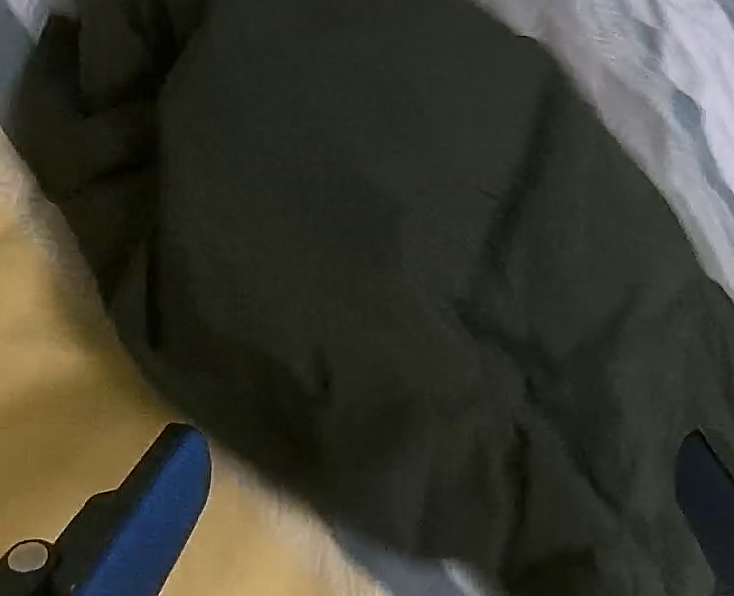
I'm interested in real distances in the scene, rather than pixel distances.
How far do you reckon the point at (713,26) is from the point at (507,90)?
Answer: About 0.554 m.
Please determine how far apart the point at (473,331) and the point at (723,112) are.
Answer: Around 0.473 m.
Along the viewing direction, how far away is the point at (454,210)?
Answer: Roughly 0.144 m.
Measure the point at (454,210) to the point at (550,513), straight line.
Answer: That's roughly 0.089 m.
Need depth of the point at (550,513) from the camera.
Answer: Estimated at 0.159 m.
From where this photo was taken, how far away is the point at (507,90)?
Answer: 0.162 m from the camera.
